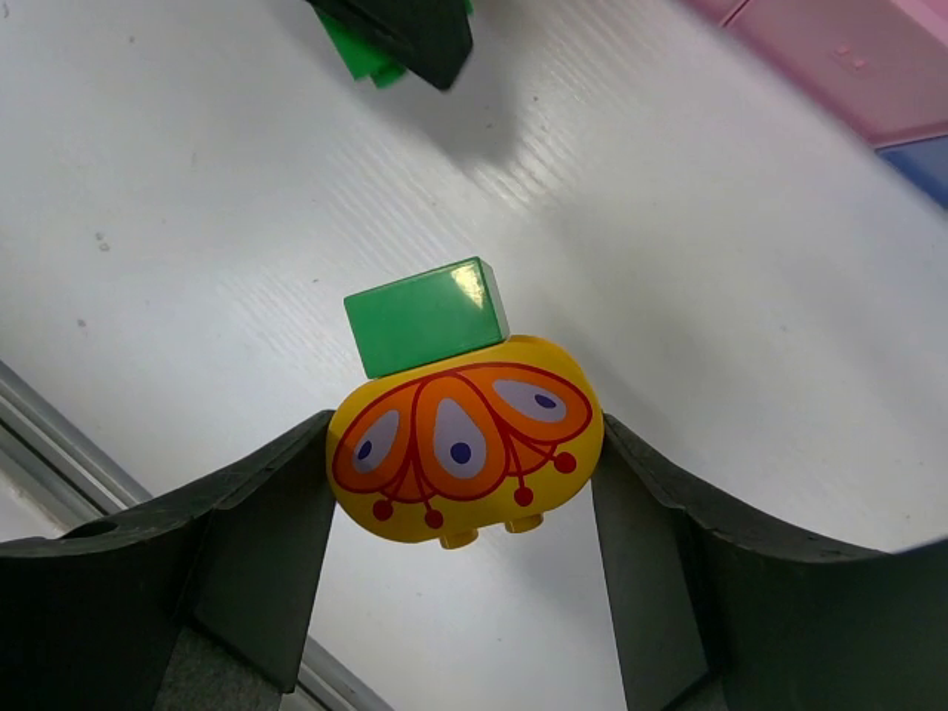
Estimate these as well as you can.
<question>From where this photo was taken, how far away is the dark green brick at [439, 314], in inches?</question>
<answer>4.9 inches.</answer>
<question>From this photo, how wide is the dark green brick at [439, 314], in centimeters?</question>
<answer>1.8 centimeters.</answer>
